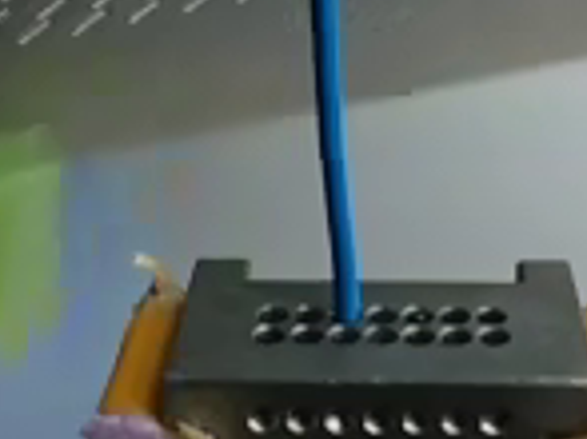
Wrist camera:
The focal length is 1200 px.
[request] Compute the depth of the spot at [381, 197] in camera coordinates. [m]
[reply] 0.599 meters
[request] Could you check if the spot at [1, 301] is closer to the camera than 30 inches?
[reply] yes
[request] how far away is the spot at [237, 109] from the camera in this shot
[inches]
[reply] 18.8 inches
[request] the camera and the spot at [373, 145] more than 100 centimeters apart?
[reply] no
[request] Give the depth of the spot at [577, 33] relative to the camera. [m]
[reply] 0.463 meters
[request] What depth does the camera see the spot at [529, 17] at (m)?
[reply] 0.456 meters
